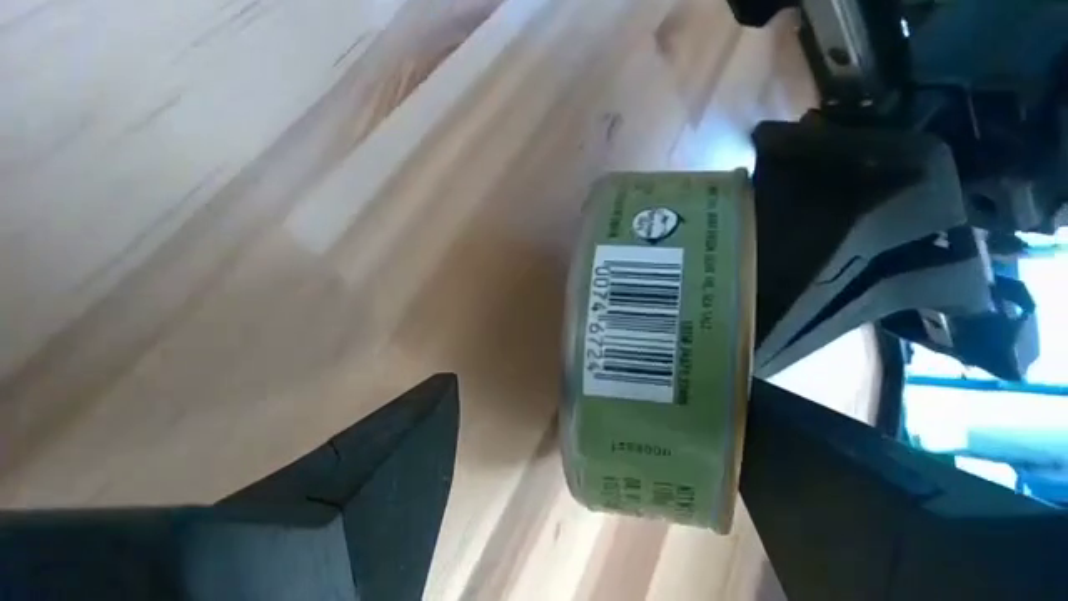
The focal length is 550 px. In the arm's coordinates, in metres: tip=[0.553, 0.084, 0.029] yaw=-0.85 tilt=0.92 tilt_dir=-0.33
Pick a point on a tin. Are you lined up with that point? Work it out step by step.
Tin: pixel (658, 349)
Going straight down, the gripper lands at: (484, 383)
Gap right in the image ≈ -0.008 m (as if seen from straight overhead; perspective puts the point's pixel right of the landing spot)
Gap up in the image ≈ 0.010 m
Image right, in the arm's axes = (cos(yaw), sin(yaw)) = (cos(-0.85), sin(-0.85)) = (0.660, -0.751)
Image up, in the arm's axes = (-sin(yaw), cos(yaw)) = (0.751, 0.660)
Move = gap right × image right + gap up × image up = -0.008 × (0.660, -0.751) + 0.010 × (0.751, 0.660) = (0.002, 0.013) m
New position = tip + move = (0.553, 0.084) + (0.002, 0.013) = (0.555, 0.097) m
Distance to move = √(0.002² + 0.013²) = 0.013 m
Lined up (within 0.02 m)? 0.013 < 0.02, so yes
